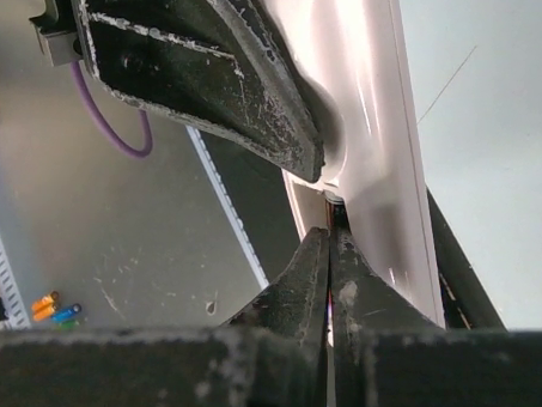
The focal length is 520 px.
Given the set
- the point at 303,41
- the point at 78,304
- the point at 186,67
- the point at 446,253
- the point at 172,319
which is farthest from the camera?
the point at 78,304

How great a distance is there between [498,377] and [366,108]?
90mm

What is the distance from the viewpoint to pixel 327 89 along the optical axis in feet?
0.386

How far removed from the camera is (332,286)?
99 mm

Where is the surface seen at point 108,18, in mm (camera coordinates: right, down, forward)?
(-44, -50, 144)

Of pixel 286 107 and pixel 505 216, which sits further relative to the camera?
pixel 505 216

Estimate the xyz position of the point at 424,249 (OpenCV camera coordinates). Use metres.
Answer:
(0.041, 0.012, 0.136)

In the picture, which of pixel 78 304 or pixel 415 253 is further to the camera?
pixel 78 304

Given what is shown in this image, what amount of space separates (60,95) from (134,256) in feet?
0.648

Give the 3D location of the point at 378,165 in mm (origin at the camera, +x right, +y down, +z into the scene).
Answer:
(26, -9, 121)

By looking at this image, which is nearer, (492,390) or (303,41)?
(492,390)

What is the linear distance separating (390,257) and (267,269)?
11.21 inches

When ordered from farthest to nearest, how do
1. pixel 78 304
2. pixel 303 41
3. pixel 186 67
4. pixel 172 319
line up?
1. pixel 78 304
2. pixel 172 319
3. pixel 186 67
4. pixel 303 41

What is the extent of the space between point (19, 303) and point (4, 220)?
3.94 inches

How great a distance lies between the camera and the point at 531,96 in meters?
0.284

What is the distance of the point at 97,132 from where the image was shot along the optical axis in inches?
20.97

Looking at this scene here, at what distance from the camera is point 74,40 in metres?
0.160

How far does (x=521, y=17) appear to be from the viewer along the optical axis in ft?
0.929

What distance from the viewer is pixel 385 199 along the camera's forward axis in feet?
0.411

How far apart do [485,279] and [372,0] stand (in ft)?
0.825

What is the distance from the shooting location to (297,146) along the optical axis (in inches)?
4.78

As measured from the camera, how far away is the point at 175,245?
18.70 inches

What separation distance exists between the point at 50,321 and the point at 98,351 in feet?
2.017
